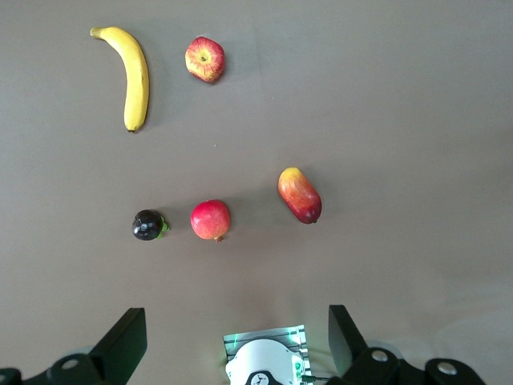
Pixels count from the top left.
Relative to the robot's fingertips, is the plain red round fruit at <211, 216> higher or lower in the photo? higher
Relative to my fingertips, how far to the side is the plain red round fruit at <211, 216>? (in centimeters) 8.2 to the left
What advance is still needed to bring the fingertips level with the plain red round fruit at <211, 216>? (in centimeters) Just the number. 43.5
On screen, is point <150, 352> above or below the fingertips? below
